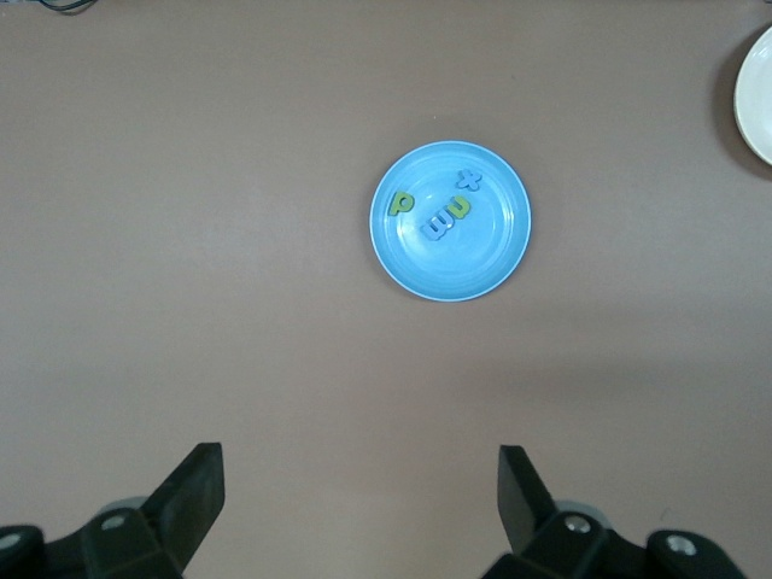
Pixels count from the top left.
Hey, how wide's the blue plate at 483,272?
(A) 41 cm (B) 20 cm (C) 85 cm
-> B
